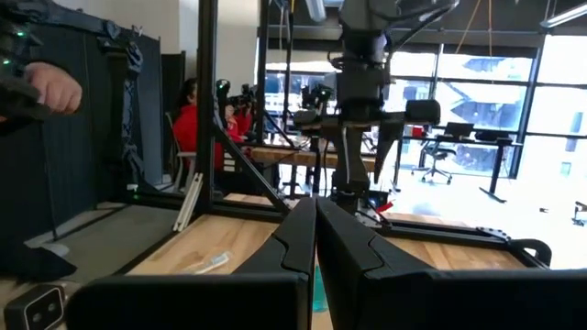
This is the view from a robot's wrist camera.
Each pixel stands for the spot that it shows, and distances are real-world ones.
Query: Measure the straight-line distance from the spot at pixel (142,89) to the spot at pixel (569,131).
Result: 17.3 ft.
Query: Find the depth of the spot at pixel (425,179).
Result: 13.2 ft.
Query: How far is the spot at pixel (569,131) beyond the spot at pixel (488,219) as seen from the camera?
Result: 2.7 ft.
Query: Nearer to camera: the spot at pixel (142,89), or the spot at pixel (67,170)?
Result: The spot at pixel (67,170).
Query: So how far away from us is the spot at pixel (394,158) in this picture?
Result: 12.4 ft.
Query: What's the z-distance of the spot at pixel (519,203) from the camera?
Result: 11.6 ft.
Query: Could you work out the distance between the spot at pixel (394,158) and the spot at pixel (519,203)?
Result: 5.1 ft.
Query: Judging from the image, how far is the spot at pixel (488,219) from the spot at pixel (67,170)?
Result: 12.9 ft.
